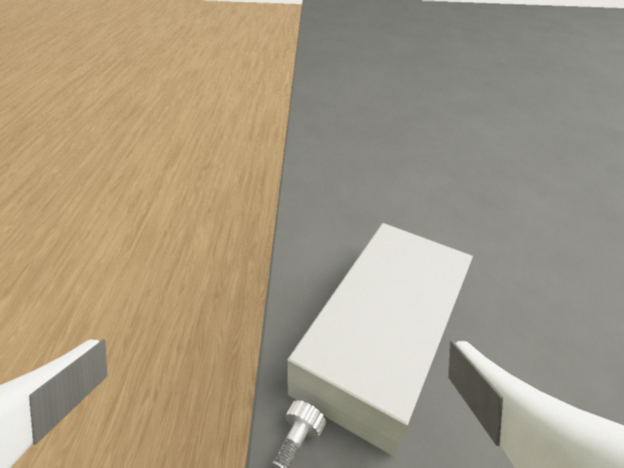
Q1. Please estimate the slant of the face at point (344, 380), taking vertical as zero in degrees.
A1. 90

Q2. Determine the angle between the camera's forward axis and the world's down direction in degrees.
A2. 48

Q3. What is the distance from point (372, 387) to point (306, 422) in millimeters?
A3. 37

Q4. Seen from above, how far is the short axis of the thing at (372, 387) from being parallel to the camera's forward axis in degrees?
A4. 60

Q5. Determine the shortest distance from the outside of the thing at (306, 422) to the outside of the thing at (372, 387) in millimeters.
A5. 6

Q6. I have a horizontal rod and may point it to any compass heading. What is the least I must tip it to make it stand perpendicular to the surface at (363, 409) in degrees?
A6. 0

